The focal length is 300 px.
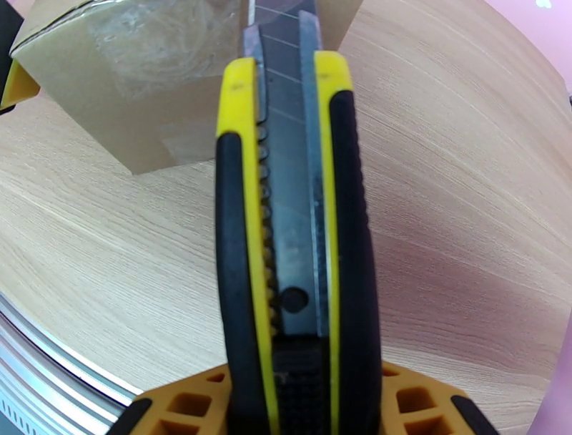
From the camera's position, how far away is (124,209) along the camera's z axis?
0.203 meters

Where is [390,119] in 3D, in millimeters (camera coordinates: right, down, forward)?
(85, -95, 251)

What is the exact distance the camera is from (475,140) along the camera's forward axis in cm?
27.1

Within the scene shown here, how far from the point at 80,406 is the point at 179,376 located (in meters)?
0.118

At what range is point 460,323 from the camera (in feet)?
0.791

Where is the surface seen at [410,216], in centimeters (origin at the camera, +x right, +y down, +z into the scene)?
(9.8, -0.7, 24.3)

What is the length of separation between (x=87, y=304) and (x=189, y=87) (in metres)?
0.187

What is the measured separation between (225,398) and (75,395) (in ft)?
0.767

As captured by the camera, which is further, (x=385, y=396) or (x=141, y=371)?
(x=141, y=371)

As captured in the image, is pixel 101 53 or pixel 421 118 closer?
pixel 101 53

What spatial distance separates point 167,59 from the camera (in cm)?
8.8

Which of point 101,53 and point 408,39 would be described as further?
point 408,39

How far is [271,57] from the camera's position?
6.4 centimetres

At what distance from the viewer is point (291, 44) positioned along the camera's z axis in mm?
65

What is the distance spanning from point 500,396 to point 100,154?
1.602 feet

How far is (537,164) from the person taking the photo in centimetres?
29.3

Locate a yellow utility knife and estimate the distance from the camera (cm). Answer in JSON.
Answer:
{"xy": [287, 215], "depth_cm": 6.2}

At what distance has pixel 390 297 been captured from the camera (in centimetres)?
23.1
